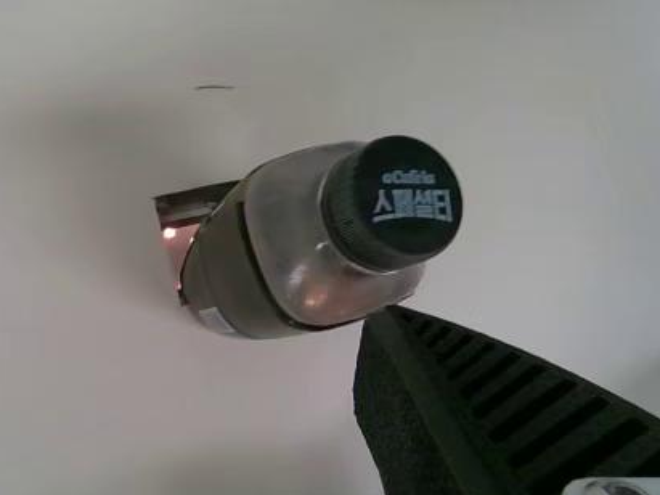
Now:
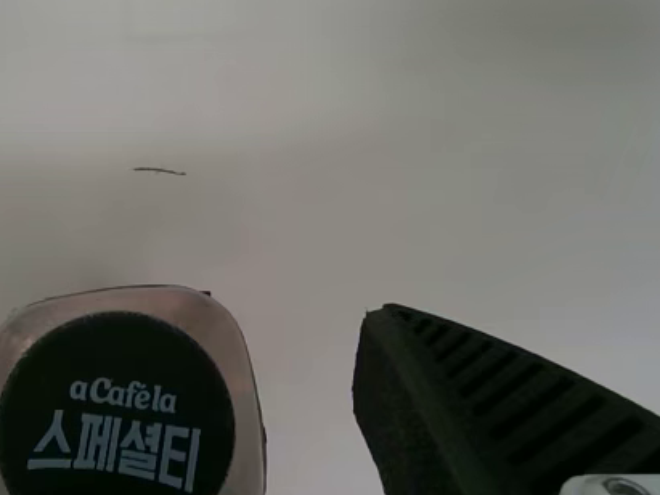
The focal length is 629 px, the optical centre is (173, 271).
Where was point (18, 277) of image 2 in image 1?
[132, 187]
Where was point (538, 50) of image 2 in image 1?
out of view
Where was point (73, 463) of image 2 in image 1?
[395, 215]
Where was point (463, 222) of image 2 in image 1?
[433, 105]
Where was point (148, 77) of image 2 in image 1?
[193, 18]
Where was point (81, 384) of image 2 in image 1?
[388, 176]
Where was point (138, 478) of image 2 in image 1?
[427, 217]
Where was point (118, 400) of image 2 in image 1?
[408, 181]
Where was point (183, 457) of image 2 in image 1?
[444, 204]
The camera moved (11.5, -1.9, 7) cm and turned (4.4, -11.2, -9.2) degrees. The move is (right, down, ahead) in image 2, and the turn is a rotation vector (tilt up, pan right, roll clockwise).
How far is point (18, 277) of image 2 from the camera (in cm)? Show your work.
Match in image 1: (132, 187)
Lens distortion: small
Corrected for the turn = (132, 187) rotated by (-4.4, 11.2, 9.2) degrees = (265, 240)
Parallax in x = 265 − 18 = 247 px
Pixels from centre = 265 − 173 = 92 px
Depth = (focal length × move right − pixels from centre × move ahead) ÷ parallax = (629 × 11.5 − 92 × 7) ÷ 247 = (7233.5 − 644) ÷ 247 = 6589.5 ÷ 247 = 26.7 cm
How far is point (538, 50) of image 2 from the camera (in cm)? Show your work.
Match in image 1: out of view, so can't triangulate
Depth ≈ 30.7 cm
